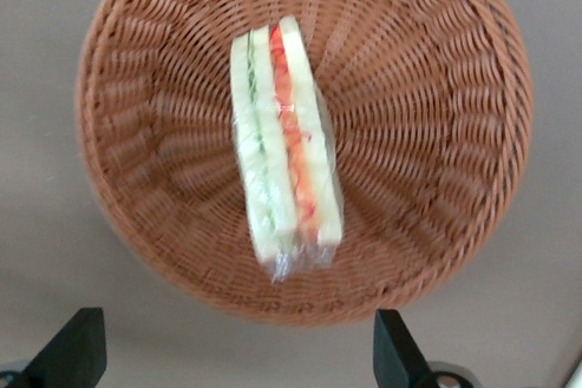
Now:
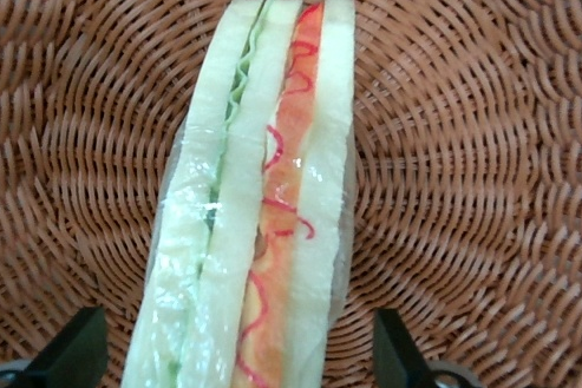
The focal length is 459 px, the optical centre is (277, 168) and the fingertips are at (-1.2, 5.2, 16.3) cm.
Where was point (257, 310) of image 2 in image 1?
[296, 178]
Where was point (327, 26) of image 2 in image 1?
[285, 35]
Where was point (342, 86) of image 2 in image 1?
[302, 63]
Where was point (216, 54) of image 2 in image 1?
[236, 73]
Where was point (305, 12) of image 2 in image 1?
[271, 32]
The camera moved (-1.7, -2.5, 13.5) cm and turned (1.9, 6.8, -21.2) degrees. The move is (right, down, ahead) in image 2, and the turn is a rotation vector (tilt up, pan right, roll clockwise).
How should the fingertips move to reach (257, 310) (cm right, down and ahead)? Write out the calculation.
In image 1: (296, 178)
Lens distortion: small
Corrected for the turn = (296, 178) rotated by (-1.9, -6.8, 21.2) degrees = (235, 189)
Parallax in y = 189 − 310 = -121 px
Pixels from centre = 189 − 168 = 21 px
Depth = (focal length × move down − pixels from centre × move ahead) / parallax = (459 × (-2.5) − 21 × 13.5) / (-121) = (-1147.5 − 283.5) / (-121) = -1431 / (-121) = 11.8 cm
Right of the camera = (x − centre x) × depth / focal length = (257 − 277) × 11.8 / 459 = -0.5 cm
Down from the camera = (y − centre y) × depth / focal length = (310 − 168) × 11.8 / 459 = 3.7 cm
From the fingertips = (right, down, depth) − fingertips = (-0.5, 3.7, 11.8) − (-1.2, 5.2, 16.3) = (0.7, -1.5, -4.5) cm
Between the fingers? no
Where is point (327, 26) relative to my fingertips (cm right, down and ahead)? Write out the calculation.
In image 1: (285, 35)
Lens distortion: small
Corrected for the turn = (285, 35) rotated by (-1.9, -6.8, 21.2) degrees = (276, 53)
Parallax in x = 276 − 327 = -51 px
Pixels from centre = 276 − 277 = -1 px
Depth = (focal length × move right − pixels from centre × move ahead) / parallax = (459 × (-1.7) − (-1) × 13.5) / (-51) = (-780.3 − (-13.5)) / (-51) = -766.8 / (-51) = 15.0 cm
Right of the camera = (x − centre x) × depth / focal length = (327 − 277) × 15.0 / 459 = 1.6 cm
Down from the camera = (y − centre y) × depth / focal length = (26 − 168) × 15.0 / 459 = -4.6 cm
From the fingertips = (right, down, depth) − fingertips = (1.6, -4.6, 15.0) − (-1.2, 5.2, 16.3) = (2.8, -9.8, -1.3) cm
Between the fingers? no
